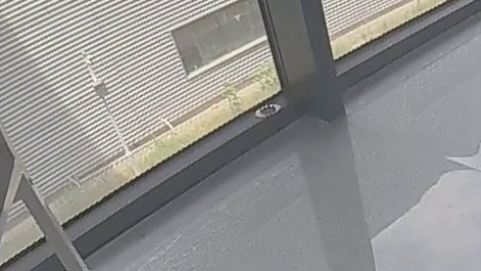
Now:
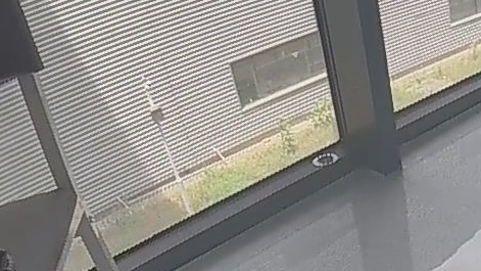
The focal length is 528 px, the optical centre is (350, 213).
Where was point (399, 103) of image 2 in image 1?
[339, 51]
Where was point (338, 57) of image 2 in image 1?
[274, 9]
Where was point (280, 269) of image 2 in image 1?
[232, 225]
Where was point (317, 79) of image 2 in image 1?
[259, 41]
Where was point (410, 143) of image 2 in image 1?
[352, 89]
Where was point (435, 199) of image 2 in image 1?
[383, 145]
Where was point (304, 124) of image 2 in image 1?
[251, 87]
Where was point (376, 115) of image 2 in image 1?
[315, 61]
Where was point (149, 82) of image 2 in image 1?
[90, 57]
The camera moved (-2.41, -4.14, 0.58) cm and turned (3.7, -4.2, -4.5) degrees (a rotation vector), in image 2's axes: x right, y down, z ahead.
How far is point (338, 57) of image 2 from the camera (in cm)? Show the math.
Match in image 1: (274, 9)
Lens distortion: too large to triangulate
Depth by eye ~ 135.1 cm
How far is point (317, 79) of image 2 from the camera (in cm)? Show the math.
Match in image 1: (259, 41)
Lens distortion: too large to triangulate
Depth by eye ~ 141.3 cm
